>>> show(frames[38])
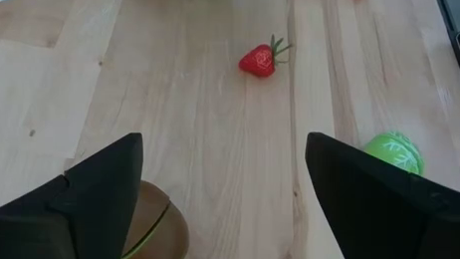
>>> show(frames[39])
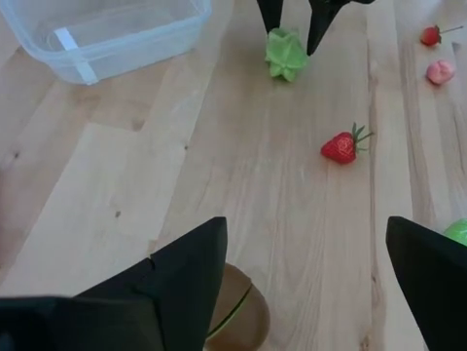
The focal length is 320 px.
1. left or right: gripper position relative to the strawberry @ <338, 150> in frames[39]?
left
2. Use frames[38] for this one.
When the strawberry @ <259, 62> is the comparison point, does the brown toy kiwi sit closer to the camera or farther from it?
closer
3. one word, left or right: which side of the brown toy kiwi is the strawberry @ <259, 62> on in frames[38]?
right
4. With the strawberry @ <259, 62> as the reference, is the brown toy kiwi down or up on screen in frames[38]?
down
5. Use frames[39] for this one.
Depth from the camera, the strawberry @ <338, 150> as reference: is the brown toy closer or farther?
closer
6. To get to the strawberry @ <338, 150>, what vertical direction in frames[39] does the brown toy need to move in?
up
